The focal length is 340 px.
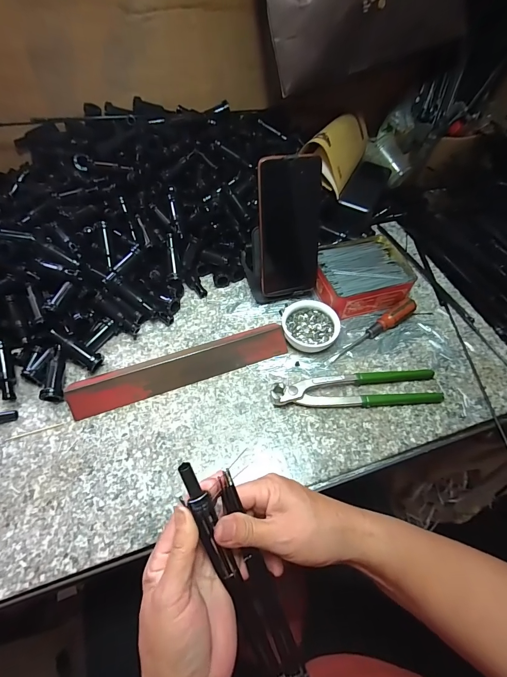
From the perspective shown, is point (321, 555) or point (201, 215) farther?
point (201, 215)

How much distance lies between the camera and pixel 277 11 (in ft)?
1.45

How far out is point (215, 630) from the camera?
0.774 ft

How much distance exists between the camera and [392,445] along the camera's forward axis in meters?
0.37

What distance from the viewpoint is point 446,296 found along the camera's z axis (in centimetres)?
49.6

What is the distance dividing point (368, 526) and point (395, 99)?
2.454 ft

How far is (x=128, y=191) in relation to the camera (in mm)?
484

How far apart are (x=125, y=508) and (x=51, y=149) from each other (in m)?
0.52

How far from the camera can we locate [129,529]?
32.0 cm

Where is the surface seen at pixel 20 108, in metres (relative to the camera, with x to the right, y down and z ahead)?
(-0.350, -0.345, 0.505)

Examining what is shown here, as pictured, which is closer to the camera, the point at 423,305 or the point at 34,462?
the point at 34,462

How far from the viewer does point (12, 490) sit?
33.8 centimetres

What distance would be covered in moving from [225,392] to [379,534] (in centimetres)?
21.0

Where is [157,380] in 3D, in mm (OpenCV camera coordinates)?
(-112, 49, 395)

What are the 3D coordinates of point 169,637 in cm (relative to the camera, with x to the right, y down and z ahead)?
(-5.3, 18.6, 21.0)

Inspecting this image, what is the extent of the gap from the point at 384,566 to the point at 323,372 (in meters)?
0.21

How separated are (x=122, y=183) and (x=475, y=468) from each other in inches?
37.21

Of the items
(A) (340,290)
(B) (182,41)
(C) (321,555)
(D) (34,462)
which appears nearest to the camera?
(C) (321,555)

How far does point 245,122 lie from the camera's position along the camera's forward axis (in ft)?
1.90

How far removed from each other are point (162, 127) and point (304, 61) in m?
0.23

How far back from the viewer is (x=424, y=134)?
1.945 feet

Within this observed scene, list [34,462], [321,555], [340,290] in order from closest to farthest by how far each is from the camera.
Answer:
[321,555]
[34,462]
[340,290]

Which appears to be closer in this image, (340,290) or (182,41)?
(340,290)
